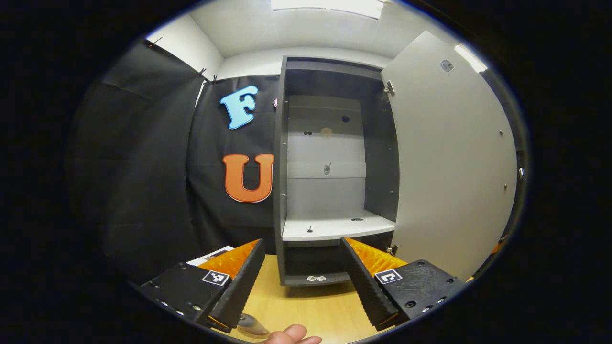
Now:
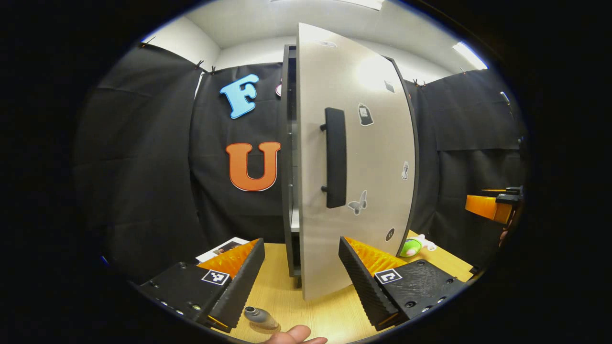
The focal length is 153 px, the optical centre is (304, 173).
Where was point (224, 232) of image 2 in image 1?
[217, 241]
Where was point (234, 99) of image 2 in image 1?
[234, 110]
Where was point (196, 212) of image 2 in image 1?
[190, 220]
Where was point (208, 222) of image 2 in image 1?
[201, 230]
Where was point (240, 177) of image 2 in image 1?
[236, 188]
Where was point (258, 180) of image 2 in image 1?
[253, 192]
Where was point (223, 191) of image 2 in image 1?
[218, 201]
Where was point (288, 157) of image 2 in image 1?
[282, 168]
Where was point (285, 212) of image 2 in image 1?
[277, 222]
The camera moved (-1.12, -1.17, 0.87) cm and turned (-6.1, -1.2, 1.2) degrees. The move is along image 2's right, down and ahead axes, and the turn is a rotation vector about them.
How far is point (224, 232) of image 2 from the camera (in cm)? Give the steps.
Same point in image 1: (217, 241)
Lens distortion: too large to triangulate
Depth ≈ 79.7 cm
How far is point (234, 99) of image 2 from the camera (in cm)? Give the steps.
Same point in image 1: (234, 110)
Lens distortion: too large to triangulate
Depth ≈ 76.7 cm
